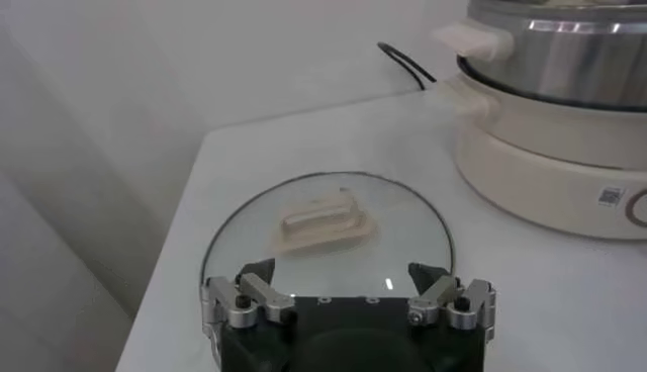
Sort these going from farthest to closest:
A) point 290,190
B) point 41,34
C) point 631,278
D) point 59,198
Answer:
point 59,198 → point 41,34 → point 290,190 → point 631,278

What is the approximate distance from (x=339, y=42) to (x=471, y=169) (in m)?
0.335

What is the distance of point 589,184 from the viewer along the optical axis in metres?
0.296

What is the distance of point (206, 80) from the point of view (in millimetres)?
585

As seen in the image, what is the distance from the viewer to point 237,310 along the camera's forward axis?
0.145m

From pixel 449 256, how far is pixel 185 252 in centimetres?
29.2

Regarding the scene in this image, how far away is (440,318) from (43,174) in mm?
764

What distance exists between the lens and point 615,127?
10.40 inches

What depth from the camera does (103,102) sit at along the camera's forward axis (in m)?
0.578

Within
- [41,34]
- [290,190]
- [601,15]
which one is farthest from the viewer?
[41,34]

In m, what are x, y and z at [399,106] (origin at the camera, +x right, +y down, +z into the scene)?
(0.140, -0.155, 0.611)

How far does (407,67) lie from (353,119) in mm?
148

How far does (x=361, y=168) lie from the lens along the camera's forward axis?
0.475 meters

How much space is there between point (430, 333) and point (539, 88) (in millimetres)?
248

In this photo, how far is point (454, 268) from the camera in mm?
323

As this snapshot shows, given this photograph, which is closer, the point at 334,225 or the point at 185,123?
the point at 334,225

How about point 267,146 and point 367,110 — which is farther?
point 367,110

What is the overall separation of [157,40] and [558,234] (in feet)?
2.035

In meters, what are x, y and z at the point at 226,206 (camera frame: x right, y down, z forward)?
(-0.129, 0.020, 0.445)

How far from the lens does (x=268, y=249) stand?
1.214ft

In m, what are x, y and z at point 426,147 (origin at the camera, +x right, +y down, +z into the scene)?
(0.154, -0.067, 0.500)

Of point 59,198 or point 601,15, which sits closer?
point 601,15

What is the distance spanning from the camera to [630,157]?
27.4cm
